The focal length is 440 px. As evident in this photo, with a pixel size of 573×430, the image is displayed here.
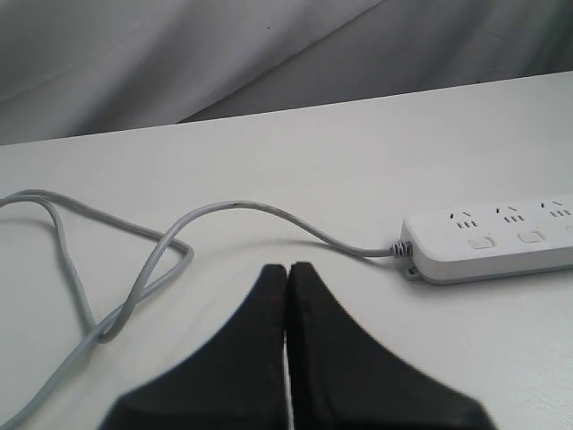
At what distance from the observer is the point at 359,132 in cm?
60.3

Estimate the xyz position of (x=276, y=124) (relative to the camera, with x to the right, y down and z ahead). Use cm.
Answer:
(-1.3, -10.4, 64.4)

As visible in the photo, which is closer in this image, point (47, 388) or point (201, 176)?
point (47, 388)

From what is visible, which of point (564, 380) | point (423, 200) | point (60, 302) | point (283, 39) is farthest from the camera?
point (283, 39)

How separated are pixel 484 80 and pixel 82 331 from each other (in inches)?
38.60

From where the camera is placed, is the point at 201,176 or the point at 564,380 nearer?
the point at 564,380

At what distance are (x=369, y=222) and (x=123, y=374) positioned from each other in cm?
25.1

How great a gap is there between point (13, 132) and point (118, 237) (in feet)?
1.798

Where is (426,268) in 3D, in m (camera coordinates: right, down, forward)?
(0.113, 0.058, 0.353)

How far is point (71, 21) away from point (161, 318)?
2.099 ft

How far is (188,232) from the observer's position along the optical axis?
445mm

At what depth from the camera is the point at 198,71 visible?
0.864m

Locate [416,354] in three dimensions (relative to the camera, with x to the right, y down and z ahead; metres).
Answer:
(0.092, 0.111, 0.309)

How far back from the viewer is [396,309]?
34.2 cm

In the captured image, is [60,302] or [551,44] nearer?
[60,302]

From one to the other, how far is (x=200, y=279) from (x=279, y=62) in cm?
62.0

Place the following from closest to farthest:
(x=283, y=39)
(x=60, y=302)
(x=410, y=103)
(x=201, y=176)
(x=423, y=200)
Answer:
(x=60, y=302) → (x=423, y=200) → (x=201, y=176) → (x=410, y=103) → (x=283, y=39)

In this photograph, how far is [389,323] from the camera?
332mm

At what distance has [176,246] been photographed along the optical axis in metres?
0.424

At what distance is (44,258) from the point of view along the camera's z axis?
42.7 cm

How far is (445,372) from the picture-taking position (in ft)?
0.975

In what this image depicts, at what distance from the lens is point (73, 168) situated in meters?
0.571

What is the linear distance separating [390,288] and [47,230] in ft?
1.155
